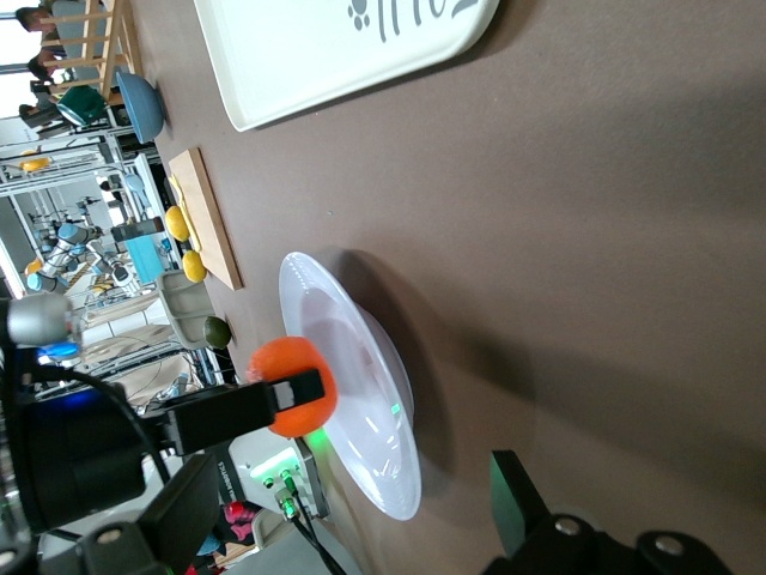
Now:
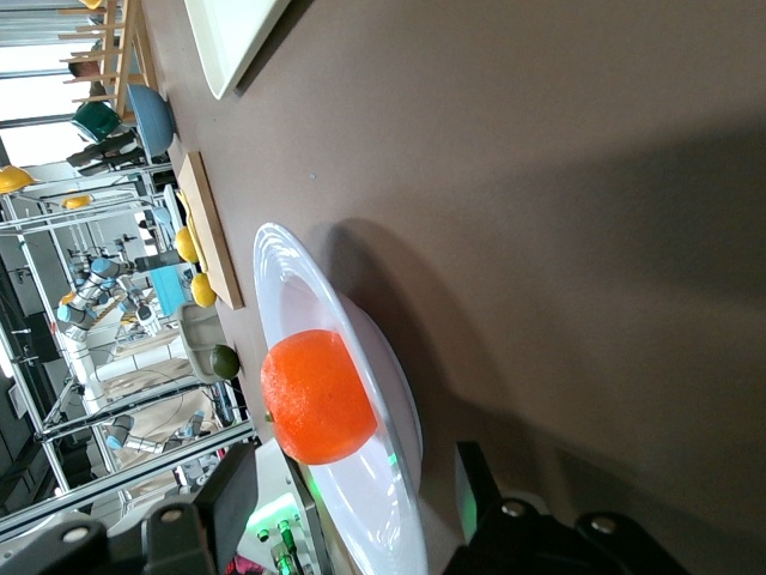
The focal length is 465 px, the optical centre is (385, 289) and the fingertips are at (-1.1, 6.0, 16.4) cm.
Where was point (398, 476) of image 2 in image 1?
[399, 424]
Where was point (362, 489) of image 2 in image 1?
[365, 438]
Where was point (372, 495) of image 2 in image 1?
[375, 443]
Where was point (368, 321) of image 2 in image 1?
[374, 322]
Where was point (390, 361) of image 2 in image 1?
[391, 350]
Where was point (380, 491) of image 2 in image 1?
[381, 441]
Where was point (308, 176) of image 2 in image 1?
[325, 212]
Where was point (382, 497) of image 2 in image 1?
[383, 445]
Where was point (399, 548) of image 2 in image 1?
[399, 477]
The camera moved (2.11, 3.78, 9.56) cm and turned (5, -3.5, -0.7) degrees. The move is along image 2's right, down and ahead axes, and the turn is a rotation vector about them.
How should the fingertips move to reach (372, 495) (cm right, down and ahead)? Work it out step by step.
Match in image 1: (375, 443)
Lens distortion: small
With the camera's turn undone = (375, 443) rotated by (-5, 3.5, 0.7) degrees = (401, 490)
Parallax in x = 401 - 372 = 29 px
Pixels from centre = 401 - 385 = 16 px
Depth = (focal length * move right - pixels from centre * move ahead) / parallax = (465 * 2.11 - 16 * 9.56) / 29 = (981.15 - 152.96) / 29 = 828.19 / 29 = 28.6 cm
Right of the camera = (x - centre x) * depth / focal length = (372 - 385) * 28.6 / 465 = -0.8 cm
Down from the camera = (y - centre y) * depth / focal length = (495 - 289) * 28.6 / 465 = 12.7 cm
From the fingertips = (right, down, depth) - fingertips = (-0.8, 12.7, 28.6) - (-1.1, 6.0, 16.4) = (0.3, 6.7, 12.2) cm
Between the fingers? no
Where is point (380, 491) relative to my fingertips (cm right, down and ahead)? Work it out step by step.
Match in image 1: (381, 441)
Lens distortion: small
With the camera's turn undone = (381, 441) rotated by (-5, 3.5, 0.7) degrees = (408, 488)
Parallax in x = 408 - 380 = 28 px
Pixels from centre = 408 - 385 = 23 px
Depth = (focal length * move right - pixels from centre * move ahead) / parallax = (465 * 2.11 - 23 * 9.56) / 28 = (981.15 - 219.88) / 28 = 761.27 / 28 = 27.2 cm
Right of the camera = (x - centre x) * depth / focal length = (380 - 385) * 27.2 / 465 = -0.3 cm
Down from the camera = (y - centre y) * depth / focal length = (491 - 289) * 27.2 / 465 = 11.8 cm
From the fingertips = (right, down, depth) - fingertips = (-0.3, 11.8, 27.2) - (-1.1, 6.0, 16.4) = (0.8, 5.8, 10.8) cm
Between the fingers? no
